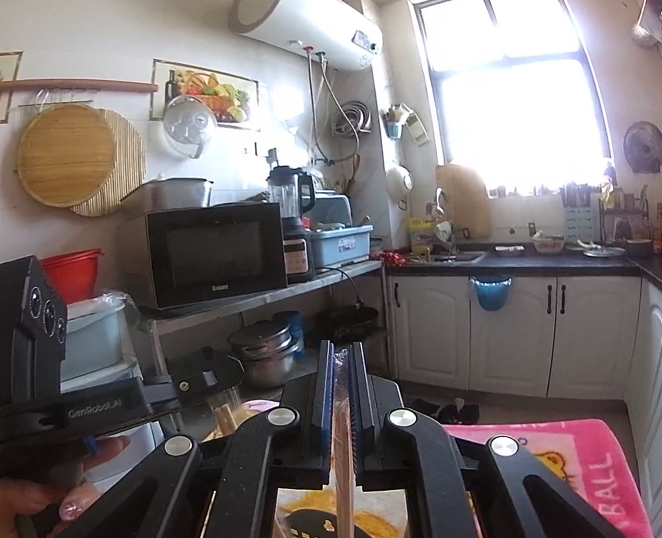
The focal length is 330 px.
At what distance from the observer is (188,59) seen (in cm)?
114.7

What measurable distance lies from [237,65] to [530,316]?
5.877ft

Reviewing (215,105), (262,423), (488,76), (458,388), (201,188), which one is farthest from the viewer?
(488,76)

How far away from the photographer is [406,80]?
76.76 inches

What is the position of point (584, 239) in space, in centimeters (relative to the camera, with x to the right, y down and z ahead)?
(137.5, -16.1, 140.0)

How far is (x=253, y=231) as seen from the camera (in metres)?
0.91

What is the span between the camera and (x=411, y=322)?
1609 mm

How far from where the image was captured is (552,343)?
3.873 feet

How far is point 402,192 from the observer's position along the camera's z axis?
6.258 ft

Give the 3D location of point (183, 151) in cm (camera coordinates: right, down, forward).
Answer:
(-58.3, -46.1, 115.2)

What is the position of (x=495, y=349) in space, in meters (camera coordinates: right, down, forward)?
(0.755, 0.371, 1.353)

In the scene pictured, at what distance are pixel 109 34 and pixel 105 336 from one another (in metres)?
1.15

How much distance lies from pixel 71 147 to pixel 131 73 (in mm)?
407

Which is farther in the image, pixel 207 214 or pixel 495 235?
pixel 495 235

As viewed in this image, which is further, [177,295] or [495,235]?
[495,235]

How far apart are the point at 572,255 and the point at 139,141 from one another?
192.4cm

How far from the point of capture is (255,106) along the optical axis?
1456 millimetres

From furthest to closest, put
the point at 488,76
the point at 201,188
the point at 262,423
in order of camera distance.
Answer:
the point at 488,76 > the point at 201,188 > the point at 262,423

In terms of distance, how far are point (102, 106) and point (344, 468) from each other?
132.3 cm

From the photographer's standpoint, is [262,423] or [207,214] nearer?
[262,423]

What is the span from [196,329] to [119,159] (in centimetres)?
71.5

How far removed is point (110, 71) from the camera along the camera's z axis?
2.879 ft

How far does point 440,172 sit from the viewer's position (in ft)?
6.24
